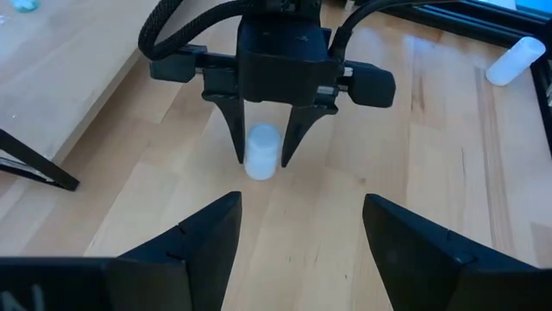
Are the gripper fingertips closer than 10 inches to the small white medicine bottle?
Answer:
yes
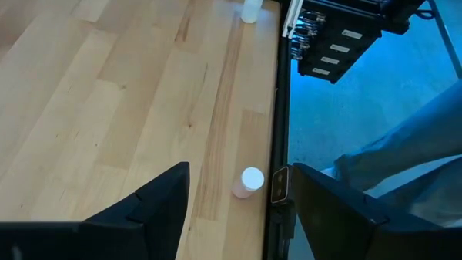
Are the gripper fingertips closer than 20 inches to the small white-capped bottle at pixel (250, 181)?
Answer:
yes
